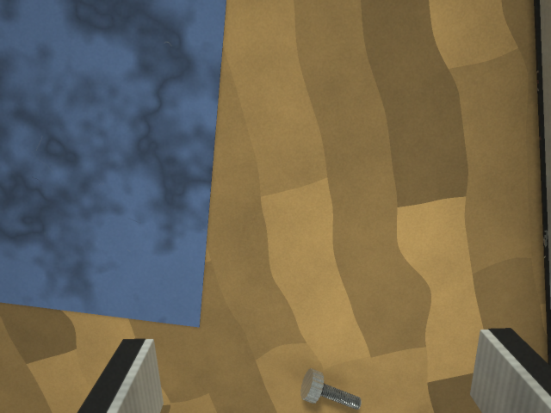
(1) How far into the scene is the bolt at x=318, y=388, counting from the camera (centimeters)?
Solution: 16.7
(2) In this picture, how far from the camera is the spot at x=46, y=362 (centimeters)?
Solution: 18.2
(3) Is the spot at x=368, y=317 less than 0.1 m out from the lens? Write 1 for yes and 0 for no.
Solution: 0
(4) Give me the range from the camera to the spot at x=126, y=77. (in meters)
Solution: 0.143
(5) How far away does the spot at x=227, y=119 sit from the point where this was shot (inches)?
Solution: 5.8
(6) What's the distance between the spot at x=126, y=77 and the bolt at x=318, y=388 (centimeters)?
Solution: 16.0
